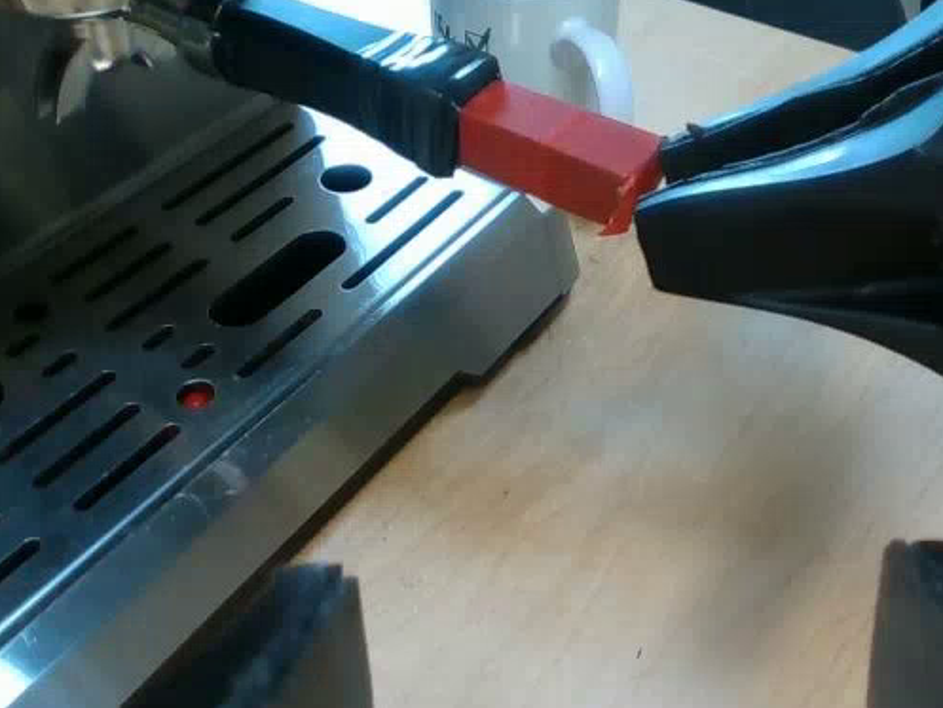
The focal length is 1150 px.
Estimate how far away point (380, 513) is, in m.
0.382
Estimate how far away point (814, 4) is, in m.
1.101
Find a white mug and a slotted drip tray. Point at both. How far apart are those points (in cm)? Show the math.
White mug: at (539, 4), depth ≈ 45.4 cm
Slotted drip tray: at (135, 346), depth ≈ 35.2 cm
Difference across the image ≈ 18.2 cm
Depth difference = 45.4 - 35.2 = 10.2 cm
Distance = √(difference across the image² + depth difference²) = √(18.2² + 10.2²) = 20.9 cm
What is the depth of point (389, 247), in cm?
39.4
